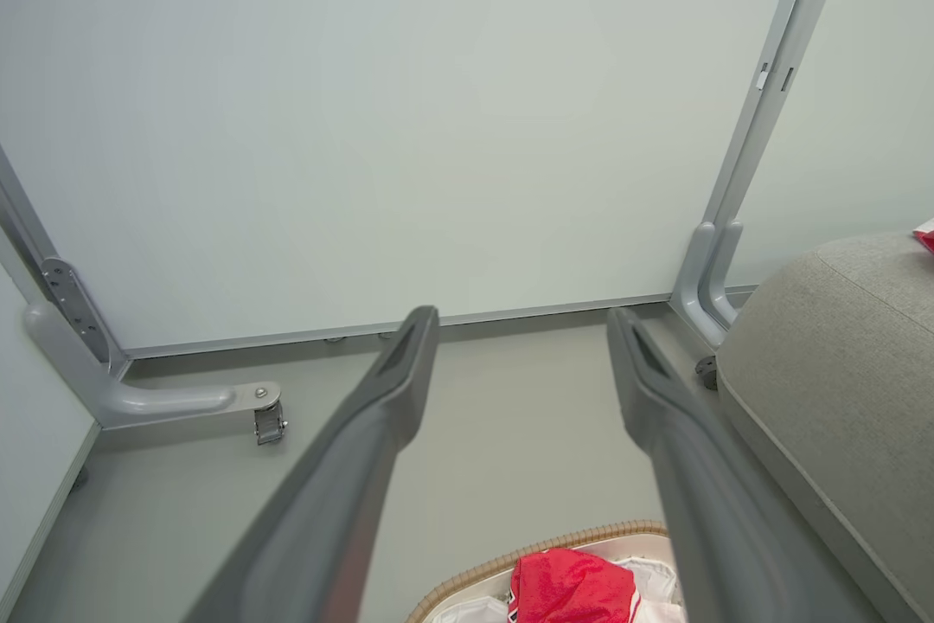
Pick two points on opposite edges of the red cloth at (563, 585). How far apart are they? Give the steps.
Physical size ≈ 11.6 cm
Opposite edges: (511, 585), (635, 585)
Apparent size = 635 − 511 = 124 px
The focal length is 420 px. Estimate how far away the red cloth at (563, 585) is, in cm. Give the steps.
Distance = focal length × physical size / apparent size = 420 × 11.6 / 124 = 39.3 cm
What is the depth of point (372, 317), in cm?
73.2
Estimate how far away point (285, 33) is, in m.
0.466
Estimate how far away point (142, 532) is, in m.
0.518
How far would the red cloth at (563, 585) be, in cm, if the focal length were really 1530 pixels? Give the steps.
Distance = focal length × physical size / apparent size = 1530 × 11.6 / 124 = 143.1 cm
